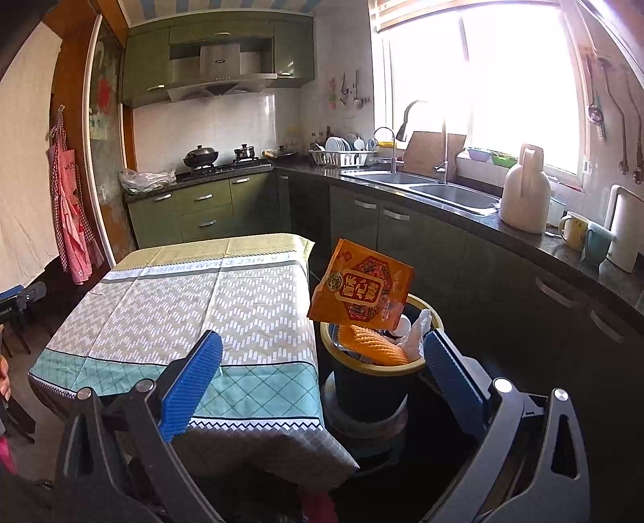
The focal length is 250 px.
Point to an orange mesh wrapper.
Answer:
(378, 348)

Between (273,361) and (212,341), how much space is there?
0.23 meters

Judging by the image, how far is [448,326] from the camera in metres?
0.74

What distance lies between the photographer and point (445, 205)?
0.69m

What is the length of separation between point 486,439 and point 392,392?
0.41 m

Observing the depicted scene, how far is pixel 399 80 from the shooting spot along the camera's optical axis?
1331 millimetres

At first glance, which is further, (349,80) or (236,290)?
(349,80)

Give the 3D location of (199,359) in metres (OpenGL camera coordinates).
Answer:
(-0.048, -0.036, -0.085)

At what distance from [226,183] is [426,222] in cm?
165.6

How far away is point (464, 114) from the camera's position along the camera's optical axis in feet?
3.36

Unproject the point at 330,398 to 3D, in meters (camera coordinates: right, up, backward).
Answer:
(0.023, -0.316, -0.541)

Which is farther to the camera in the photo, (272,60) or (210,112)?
(210,112)

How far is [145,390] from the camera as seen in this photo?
2.37 inches

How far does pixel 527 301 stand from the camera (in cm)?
45.3

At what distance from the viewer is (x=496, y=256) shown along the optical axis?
0.52 m

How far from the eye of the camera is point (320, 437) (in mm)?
222

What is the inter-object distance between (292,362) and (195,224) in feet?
6.22

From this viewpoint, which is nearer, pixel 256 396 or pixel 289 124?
pixel 256 396
